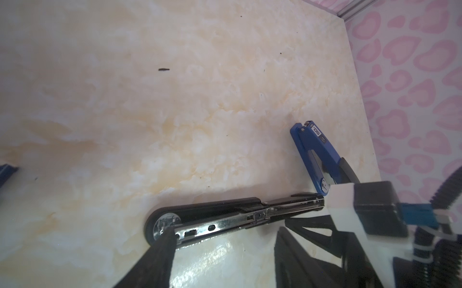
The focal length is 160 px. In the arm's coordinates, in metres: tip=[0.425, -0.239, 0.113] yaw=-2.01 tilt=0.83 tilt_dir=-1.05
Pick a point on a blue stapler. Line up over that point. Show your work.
Blue stapler: pixel (311, 142)
Where the gripper would land: (176, 209)
Error right in the image ~ 0.233 m
Error up in the image ~ 0.088 m
Image right, in the arm's axes = (cos(yaw), sin(yaw)) = (cos(-2.01), sin(-2.01)) = (-0.425, -0.905)
Image up, in the arm's axes = (-sin(yaw), cos(yaw)) = (0.905, -0.425)
Move = error right * image right + error up * image up = 0.233 * (-0.425, -0.905) + 0.088 * (0.905, -0.425) = (-0.019, -0.248) m
New position = tip + move = (0.425, -0.239) + (-0.019, -0.248) = (0.406, -0.487) m
Distance to move = sqrt((-0.019)**2 + (-0.248)**2) = 0.249 m
Lined up before the move (within 0.02 m)? 0.249 >= 0.02, so no
